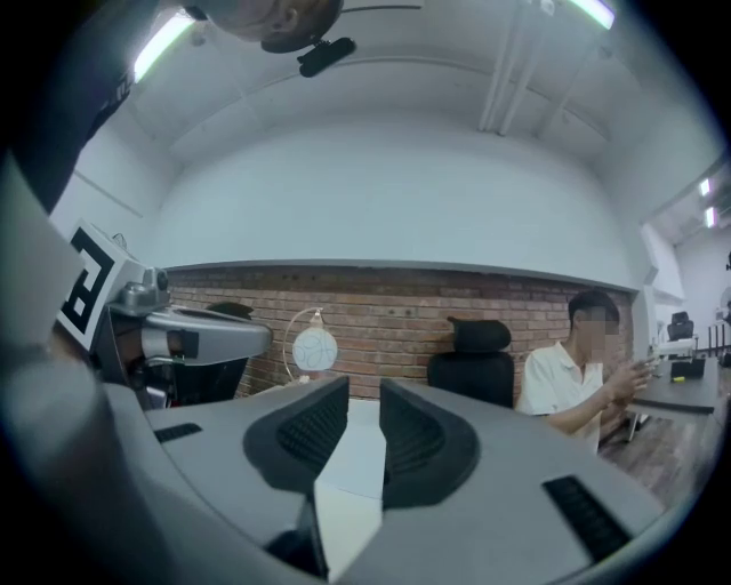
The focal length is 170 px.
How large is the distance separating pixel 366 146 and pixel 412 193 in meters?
0.55

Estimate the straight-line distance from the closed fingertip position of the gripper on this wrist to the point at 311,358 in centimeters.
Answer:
38.2

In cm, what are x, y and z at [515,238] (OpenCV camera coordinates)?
(81.9, -31.3, 76.8)

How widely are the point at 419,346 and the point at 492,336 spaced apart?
0.35 m

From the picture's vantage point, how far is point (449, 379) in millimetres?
587

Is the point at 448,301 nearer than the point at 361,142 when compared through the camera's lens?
Yes

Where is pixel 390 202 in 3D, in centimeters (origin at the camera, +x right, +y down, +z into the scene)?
(11.1, -49.3, 86.2)

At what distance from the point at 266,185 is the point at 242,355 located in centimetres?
133.5

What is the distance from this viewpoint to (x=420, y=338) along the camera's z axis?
828 millimetres

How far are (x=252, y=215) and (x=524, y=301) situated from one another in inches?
69.58

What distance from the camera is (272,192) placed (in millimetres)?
958

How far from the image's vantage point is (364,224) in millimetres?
842

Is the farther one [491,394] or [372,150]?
[372,150]

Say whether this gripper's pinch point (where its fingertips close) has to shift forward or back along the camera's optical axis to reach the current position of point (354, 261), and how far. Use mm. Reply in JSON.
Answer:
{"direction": "forward", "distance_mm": 721}

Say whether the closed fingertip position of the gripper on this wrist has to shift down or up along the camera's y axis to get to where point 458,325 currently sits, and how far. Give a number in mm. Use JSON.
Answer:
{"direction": "down", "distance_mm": 72}

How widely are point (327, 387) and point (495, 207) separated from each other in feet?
3.93

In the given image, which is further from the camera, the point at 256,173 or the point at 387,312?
the point at 256,173

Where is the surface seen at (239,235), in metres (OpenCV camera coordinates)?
(-0.825, -0.368, 0.906)

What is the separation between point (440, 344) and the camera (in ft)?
2.67

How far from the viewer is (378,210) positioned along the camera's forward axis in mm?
855

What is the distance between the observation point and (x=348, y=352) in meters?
0.84

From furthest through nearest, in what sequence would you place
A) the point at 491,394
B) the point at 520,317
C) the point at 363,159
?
the point at 363,159 → the point at 520,317 → the point at 491,394

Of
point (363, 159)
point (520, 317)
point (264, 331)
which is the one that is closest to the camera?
point (264, 331)

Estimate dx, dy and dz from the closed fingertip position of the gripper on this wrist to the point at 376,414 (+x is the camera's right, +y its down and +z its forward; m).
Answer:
(0.035, 0.444, 0.519)

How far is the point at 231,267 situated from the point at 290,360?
79.6cm

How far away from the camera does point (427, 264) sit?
31.75 inches

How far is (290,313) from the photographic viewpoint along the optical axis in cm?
91.2
